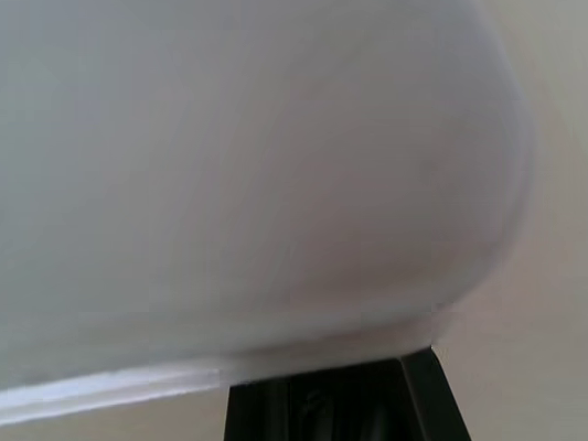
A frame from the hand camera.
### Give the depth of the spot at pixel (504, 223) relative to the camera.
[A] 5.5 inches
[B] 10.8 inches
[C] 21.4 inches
[A]

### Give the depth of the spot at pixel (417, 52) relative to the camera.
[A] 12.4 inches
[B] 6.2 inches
[B]

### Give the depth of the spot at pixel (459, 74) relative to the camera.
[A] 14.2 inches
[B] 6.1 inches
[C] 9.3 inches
[B]

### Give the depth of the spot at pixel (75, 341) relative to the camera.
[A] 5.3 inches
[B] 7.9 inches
[A]

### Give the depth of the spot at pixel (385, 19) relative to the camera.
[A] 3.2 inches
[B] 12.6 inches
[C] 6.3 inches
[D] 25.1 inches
[C]

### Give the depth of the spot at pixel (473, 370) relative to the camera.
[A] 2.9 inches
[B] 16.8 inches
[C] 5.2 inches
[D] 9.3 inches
[C]

